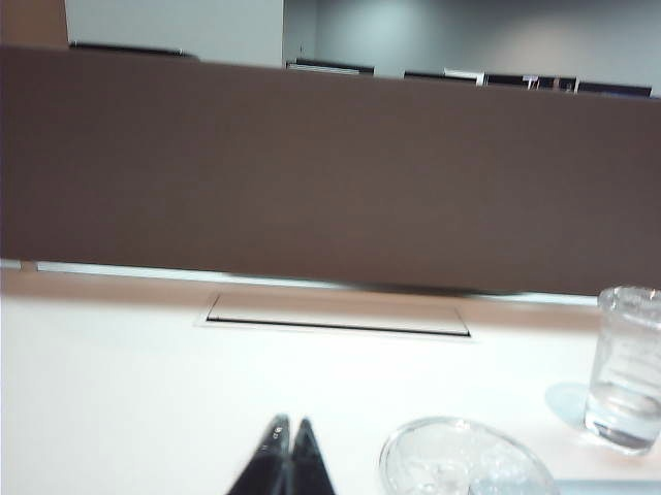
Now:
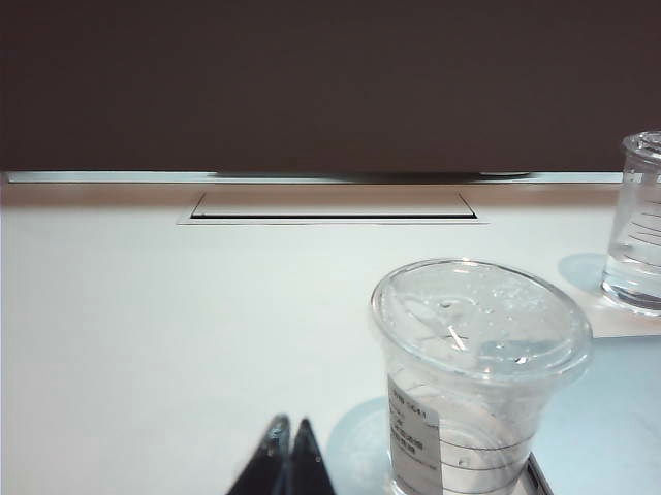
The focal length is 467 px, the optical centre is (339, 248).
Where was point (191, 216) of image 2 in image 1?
[207, 318]
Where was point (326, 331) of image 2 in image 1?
[329, 453]
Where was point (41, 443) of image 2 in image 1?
out of view
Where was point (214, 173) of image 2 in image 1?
[231, 274]
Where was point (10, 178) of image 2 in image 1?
[39, 267]
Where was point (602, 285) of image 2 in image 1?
[584, 419]
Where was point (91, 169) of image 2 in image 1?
[117, 264]
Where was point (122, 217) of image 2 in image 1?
[142, 315]
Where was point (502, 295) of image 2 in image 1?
[490, 463]
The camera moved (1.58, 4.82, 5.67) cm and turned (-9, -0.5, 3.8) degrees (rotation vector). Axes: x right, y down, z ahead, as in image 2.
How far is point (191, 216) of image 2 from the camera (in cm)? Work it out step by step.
Same point in image 1: (207, 318)
Lens distortion: small
Without the rotation = (207, 318) rotated by (9, 0.5, -3.8) degrees = (215, 252)
Shift in y = 252 - 216 = 36 px
Pixels from centre = 252 - 248 = 4 px
Depth = (focal length * move down - pixels from centre * move ahead) / shift = (467 * 4.82 - 4 * 5.67) / 36 = (2250.94 - 22.68) / 36 = 2228.26 / 36 = 61.9 cm
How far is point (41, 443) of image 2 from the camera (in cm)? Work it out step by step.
Same point in image 1: out of view, so can't triangulate
Estimated depth: about 29.6 cm
